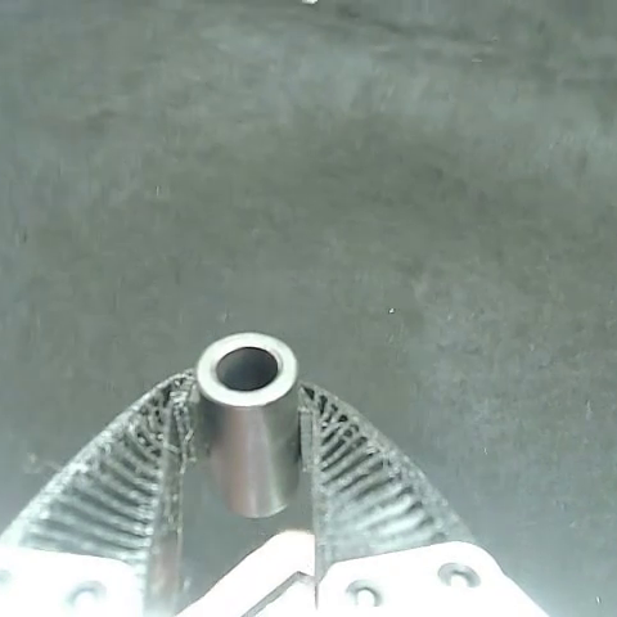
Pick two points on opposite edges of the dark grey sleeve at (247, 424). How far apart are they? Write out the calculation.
True span ≈ 4.3 cm
Opposite edges: (246, 333), (250, 517)
Apparent span = √((250 - 246)² + (517 - 333)²) = 184 px
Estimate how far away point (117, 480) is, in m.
0.095
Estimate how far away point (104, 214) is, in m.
0.251
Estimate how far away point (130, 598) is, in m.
0.074
